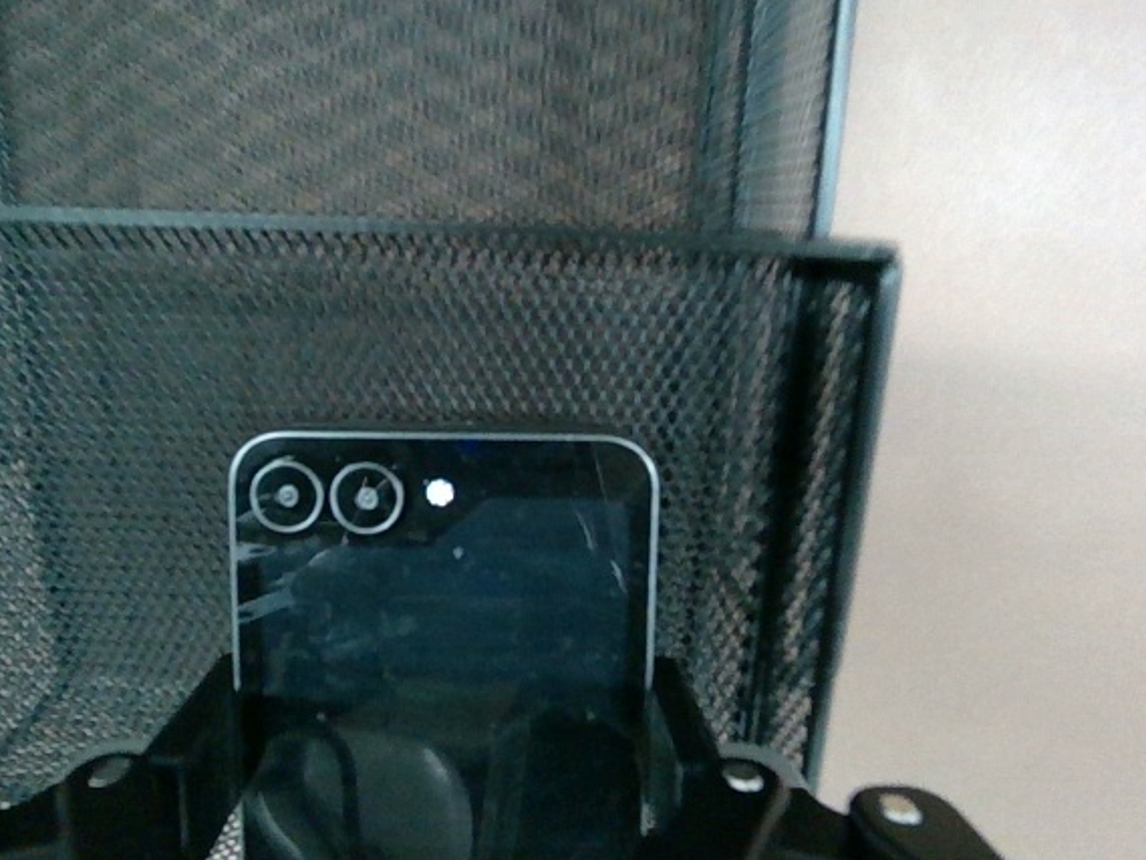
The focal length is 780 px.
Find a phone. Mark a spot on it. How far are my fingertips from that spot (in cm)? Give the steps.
Where the fingertips would meet: pixel (455, 687), depth ≈ 16.4 cm
Phone: pixel (446, 591), depth ≈ 13.4 cm
Forward = object depth − fingertip depth = 13.4 − 16.4 = -3.0 cm
Right of the fingertips ≈ 0.0 cm
Down from the fingertips ≈ -2.8 cm
Distance = √(forward² + right² + down²) = √((-3.0)² + 0.0² + (-2.8)²) = 4.1 cm
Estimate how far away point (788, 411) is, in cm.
15.0
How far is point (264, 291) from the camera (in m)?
0.270
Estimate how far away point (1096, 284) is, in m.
0.264
